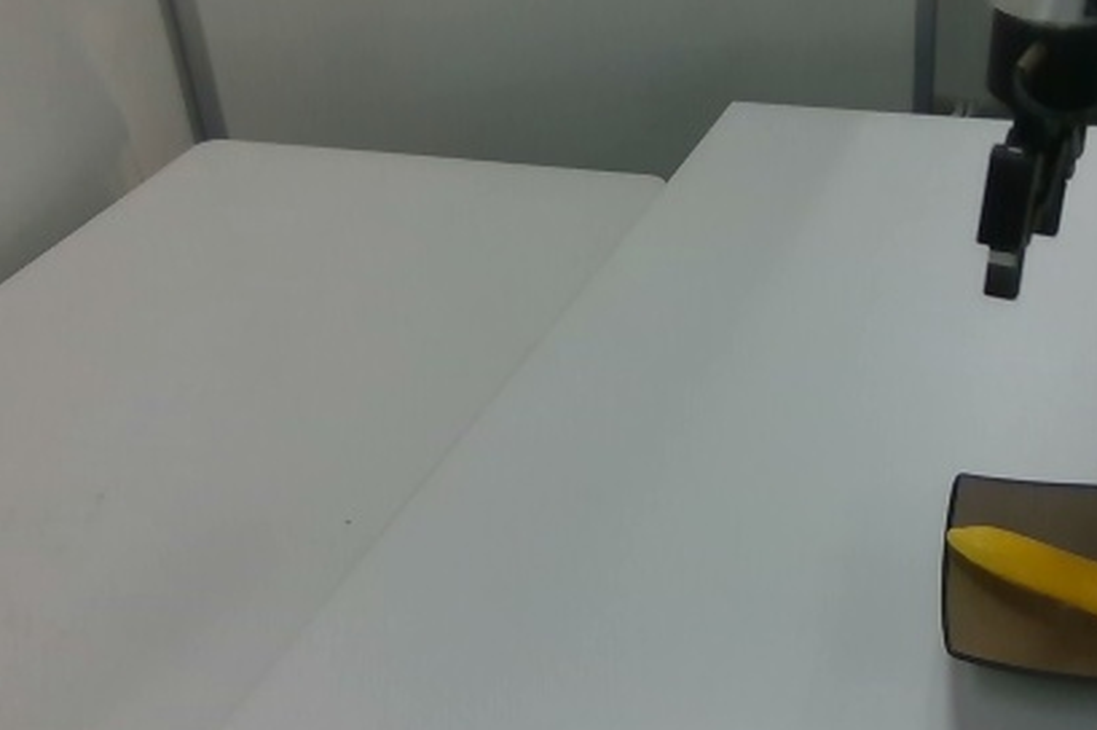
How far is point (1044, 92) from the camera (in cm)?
94.4
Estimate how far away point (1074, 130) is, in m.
0.995
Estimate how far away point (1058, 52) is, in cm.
92.8
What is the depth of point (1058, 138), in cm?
98.0
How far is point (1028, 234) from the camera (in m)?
0.980
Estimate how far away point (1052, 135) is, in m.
0.972
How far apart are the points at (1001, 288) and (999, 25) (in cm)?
15.5
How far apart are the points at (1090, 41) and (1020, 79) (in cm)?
4.3
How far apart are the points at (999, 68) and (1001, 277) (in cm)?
12.4
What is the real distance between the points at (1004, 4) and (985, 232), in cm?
12.8
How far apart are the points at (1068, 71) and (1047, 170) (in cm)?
6.5
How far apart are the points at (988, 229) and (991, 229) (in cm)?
0.5
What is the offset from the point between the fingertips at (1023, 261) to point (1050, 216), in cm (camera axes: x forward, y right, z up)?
2.1, 2.3, 3.4
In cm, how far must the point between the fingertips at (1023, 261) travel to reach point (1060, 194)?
5.3
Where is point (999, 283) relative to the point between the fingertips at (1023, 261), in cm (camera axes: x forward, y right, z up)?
-4.5, -2.5, -2.1
